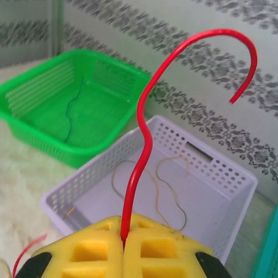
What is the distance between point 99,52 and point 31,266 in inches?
29.41

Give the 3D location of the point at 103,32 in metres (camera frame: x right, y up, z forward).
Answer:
(-0.108, 0.324, 0.685)

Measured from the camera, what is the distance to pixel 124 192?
45.7 centimetres

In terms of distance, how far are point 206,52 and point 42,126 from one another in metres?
0.418

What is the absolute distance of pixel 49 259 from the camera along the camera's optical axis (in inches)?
2.33

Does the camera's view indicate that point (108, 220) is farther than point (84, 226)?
No

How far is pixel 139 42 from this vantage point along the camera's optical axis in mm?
625

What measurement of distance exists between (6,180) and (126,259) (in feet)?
1.407

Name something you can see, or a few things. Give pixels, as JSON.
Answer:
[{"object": "red cable", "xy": [142, 168]}, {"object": "single green cable", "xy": [71, 124]}]

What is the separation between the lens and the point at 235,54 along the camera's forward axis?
49.5 centimetres

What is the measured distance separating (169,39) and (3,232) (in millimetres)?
541

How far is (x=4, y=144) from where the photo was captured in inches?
18.32

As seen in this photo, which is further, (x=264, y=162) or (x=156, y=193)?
(x=264, y=162)

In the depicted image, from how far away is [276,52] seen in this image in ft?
1.482

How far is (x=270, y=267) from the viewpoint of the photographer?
420 mm

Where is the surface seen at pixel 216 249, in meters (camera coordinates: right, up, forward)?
(0.125, -0.181, 0.375)

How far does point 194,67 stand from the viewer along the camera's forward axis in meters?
0.561

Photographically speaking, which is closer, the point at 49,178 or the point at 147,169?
the point at 49,178
